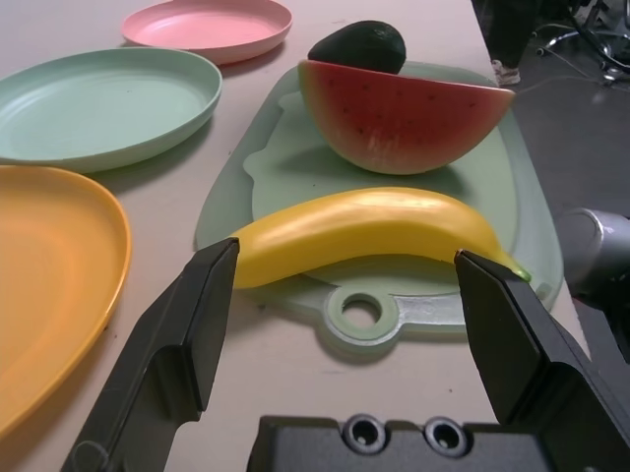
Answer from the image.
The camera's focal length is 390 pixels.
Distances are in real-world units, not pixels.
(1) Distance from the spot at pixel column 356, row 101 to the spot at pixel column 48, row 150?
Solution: 23.3 cm.
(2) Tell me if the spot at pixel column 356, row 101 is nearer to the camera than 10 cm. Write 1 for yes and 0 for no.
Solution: 0
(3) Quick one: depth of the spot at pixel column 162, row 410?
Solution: 8.1 cm.
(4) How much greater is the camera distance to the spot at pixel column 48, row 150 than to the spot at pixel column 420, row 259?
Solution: 7.8 cm.
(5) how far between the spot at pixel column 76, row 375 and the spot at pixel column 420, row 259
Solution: 17.7 cm.
